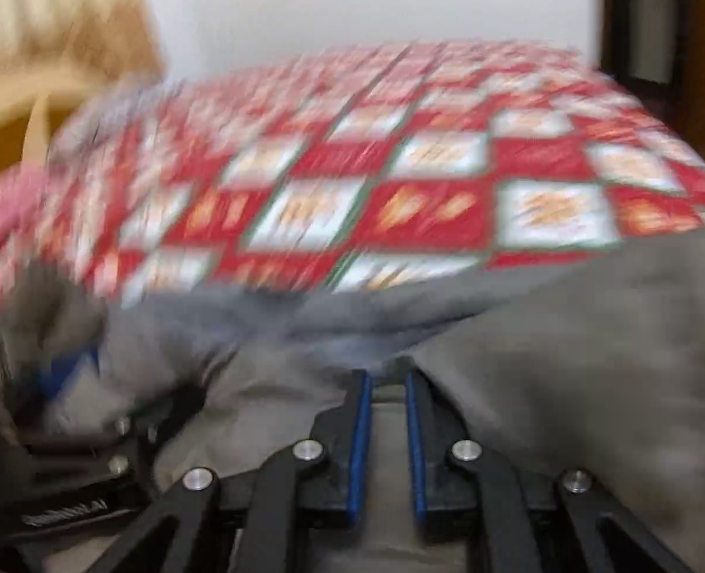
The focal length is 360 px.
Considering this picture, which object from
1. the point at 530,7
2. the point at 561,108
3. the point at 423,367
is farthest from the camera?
the point at 530,7

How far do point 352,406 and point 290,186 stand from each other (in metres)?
0.262

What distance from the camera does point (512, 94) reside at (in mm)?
432

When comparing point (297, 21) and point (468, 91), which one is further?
point (297, 21)

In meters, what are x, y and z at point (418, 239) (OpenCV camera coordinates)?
(0.042, -0.030, 0.228)

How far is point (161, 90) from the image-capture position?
1214 millimetres

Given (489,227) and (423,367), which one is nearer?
(423,367)

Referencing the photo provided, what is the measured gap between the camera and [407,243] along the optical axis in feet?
0.749

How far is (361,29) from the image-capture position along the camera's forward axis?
5.075ft

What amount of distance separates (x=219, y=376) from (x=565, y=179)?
0.932ft

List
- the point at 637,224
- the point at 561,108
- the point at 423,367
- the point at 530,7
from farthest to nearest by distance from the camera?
the point at 530,7 → the point at 561,108 → the point at 637,224 → the point at 423,367

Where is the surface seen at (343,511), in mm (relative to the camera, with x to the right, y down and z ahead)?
(-3, 47, 65)

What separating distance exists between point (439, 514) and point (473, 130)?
1.221 ft

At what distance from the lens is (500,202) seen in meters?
0.242

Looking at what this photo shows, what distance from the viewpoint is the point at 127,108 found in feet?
3.623

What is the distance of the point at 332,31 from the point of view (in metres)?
1.583

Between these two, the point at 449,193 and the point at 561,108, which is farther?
the point at 561,108

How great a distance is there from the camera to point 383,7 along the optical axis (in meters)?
1.442

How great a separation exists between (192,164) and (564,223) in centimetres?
45.3

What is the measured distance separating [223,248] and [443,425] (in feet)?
0.754

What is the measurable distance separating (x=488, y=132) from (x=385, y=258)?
0.221 metres

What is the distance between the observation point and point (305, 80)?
2.353 feet

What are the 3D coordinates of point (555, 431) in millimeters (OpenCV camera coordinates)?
(56, 41, 84)
